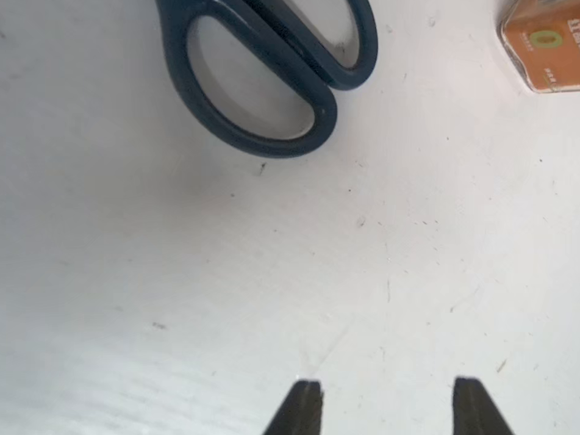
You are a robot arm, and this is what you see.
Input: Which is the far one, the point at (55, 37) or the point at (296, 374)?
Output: The point at (296, 374)
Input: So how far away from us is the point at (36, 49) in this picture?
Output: 11.6 cm
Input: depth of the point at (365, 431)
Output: 17.6 cm
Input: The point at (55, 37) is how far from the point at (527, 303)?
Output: 22.1 cm
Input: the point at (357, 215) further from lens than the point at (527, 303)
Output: No
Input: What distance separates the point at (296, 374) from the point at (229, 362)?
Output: 2.5 cm
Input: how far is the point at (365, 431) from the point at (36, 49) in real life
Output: 16.4 cm
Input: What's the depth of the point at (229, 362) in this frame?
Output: 14.9 cm
